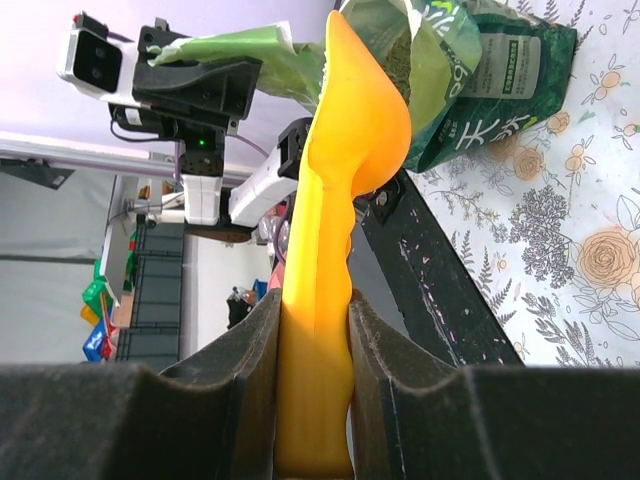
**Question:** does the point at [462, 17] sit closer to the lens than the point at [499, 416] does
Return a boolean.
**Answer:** False

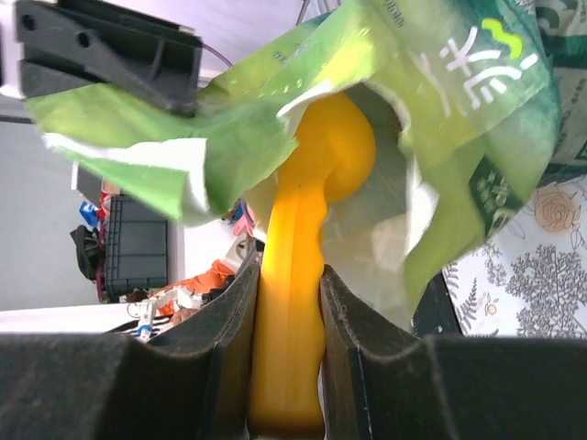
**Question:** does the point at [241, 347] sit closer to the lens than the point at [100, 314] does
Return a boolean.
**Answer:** True

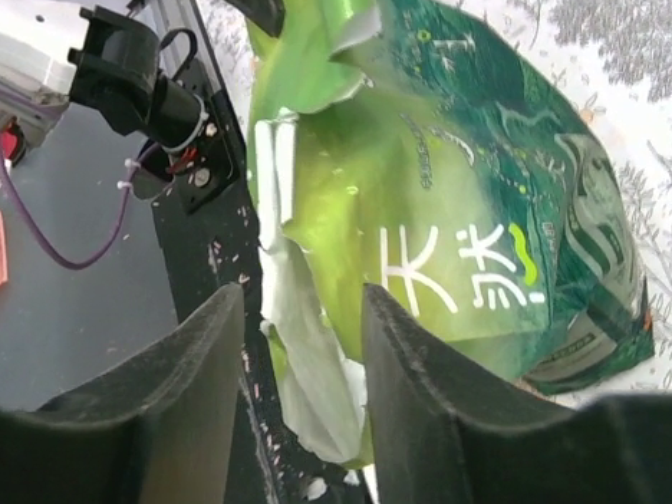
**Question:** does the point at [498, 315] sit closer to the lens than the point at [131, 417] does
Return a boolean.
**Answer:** False

